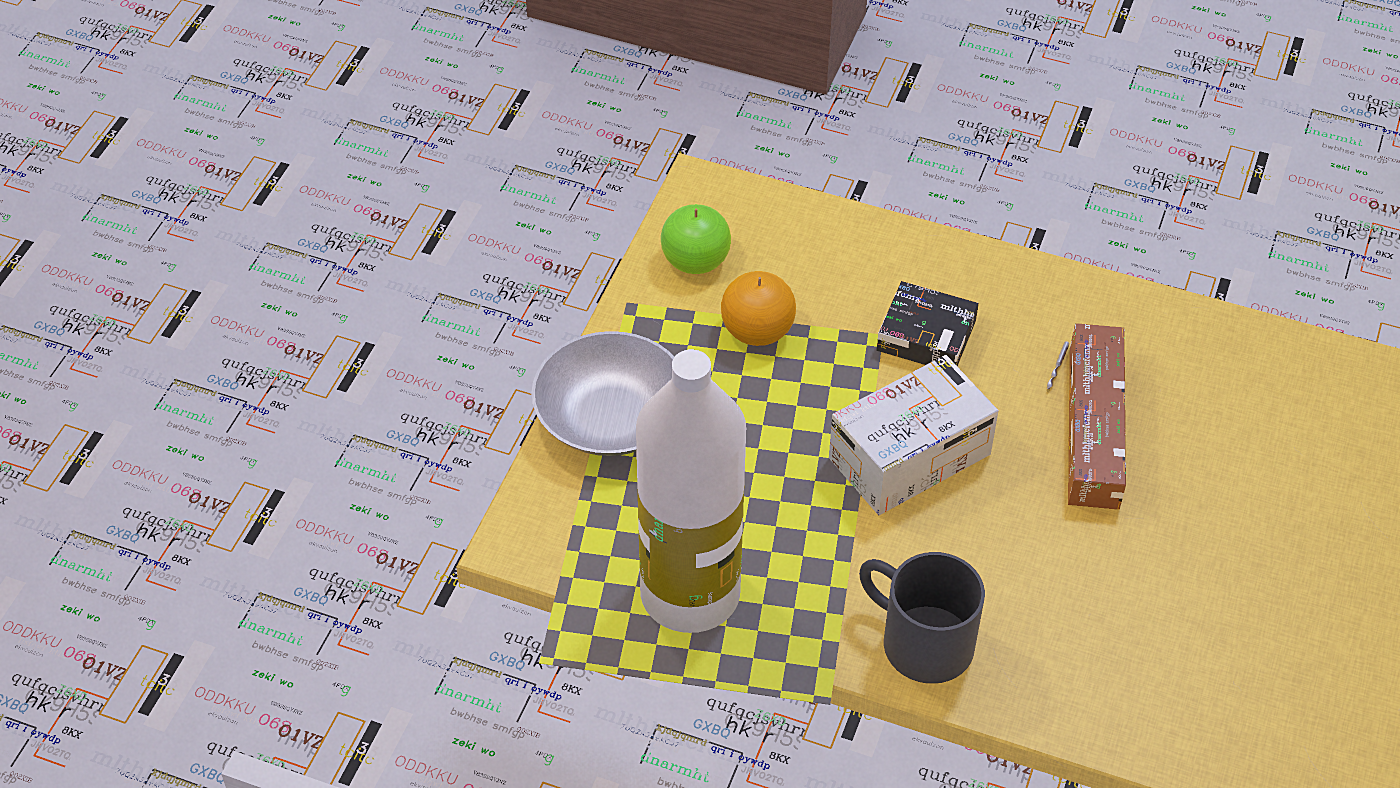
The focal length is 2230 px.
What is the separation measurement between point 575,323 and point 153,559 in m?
0.695

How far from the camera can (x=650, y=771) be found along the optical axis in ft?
9.191

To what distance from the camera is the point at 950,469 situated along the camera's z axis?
6.655 feet

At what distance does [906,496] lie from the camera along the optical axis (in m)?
2.015

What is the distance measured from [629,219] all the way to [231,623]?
891mm

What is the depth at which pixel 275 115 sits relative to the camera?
3535 mm

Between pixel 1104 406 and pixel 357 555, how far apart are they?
1.288 m

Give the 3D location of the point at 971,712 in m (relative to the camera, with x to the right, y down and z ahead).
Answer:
(0.229, 0.269, 1.884)

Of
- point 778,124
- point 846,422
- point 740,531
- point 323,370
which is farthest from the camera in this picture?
point 778,124

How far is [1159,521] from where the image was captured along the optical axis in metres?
2.010

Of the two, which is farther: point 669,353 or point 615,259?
point 615,259

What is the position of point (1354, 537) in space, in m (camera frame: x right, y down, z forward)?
(0.587, 0.129, 2.000)

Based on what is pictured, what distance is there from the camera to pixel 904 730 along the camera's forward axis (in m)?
2.841

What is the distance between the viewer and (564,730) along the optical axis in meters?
2.838

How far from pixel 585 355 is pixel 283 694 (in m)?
0.976

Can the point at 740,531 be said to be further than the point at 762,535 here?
No

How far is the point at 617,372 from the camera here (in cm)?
210.4
